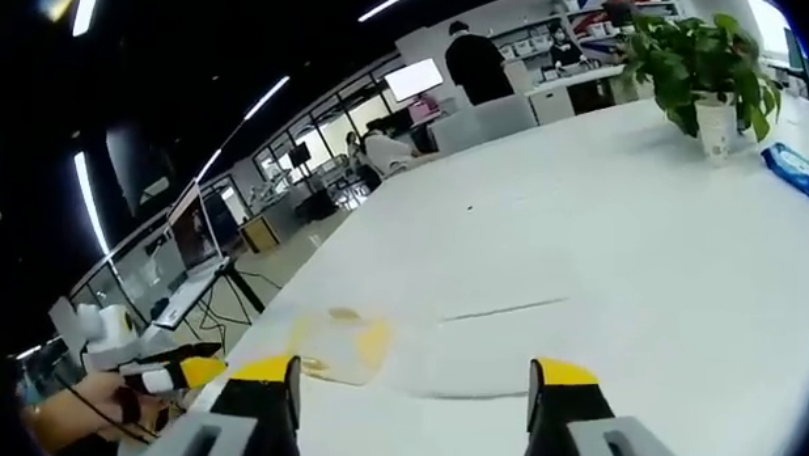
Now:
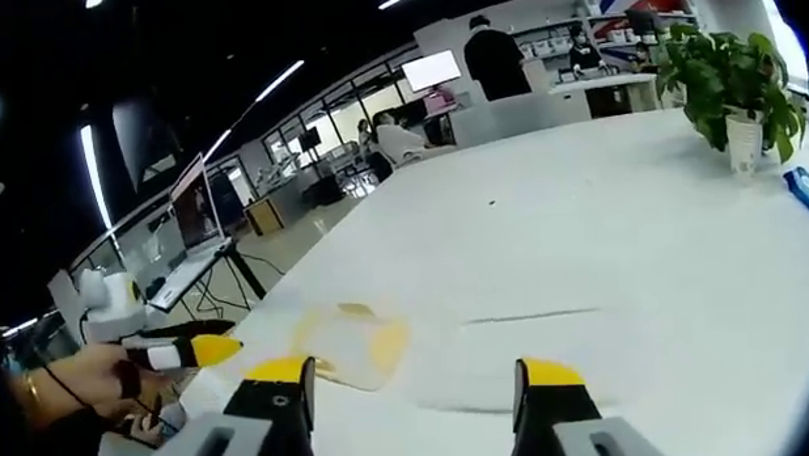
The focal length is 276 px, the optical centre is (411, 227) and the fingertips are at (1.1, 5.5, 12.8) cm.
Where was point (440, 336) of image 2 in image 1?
[422, 333]
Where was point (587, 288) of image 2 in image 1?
[559, 280]
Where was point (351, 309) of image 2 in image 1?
[341, 315]
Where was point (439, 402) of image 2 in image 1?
[423, 393]
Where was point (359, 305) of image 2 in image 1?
[347, 310]
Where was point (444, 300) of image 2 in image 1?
[426, 300]
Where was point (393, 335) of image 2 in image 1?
[378, 335]
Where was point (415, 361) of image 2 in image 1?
[399, 356]
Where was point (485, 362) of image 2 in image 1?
[464, 354]
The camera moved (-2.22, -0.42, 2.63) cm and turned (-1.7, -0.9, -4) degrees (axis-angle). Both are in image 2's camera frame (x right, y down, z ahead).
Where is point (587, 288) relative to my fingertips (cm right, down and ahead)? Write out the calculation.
Same point in image 1: (559, 280)
Lens distortion: too large to triangulate
Estimated depth: about 25.3 cm
Right of the camera: about 19.2 cm
Down from the camera: about 6.7 cm
Offset = (right, down, depth) - fingertips = (19.2, 6.7, 25.3) - (1.1, 5.5, 12.8) = (18.1, 1.2, 12.5) cm
Would the fingertips close on that exact spot? no
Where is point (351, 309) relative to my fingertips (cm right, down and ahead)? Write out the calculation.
Same point in image 1: (341, 315)
Lens distortion: too large to triangulate
Estimated depth: about 37.2 cm
Right of the camera: about -8.6 cm
Down from the camera: about 11.6 cm
Offset = (right, down, depth) - fingertips = (-8.6, 11.6, 37.2) - (1.1, 5.5, 12.8) = (-9.7, 6.1, 24.4) cm
Would the fingertips close on that exact spot? no
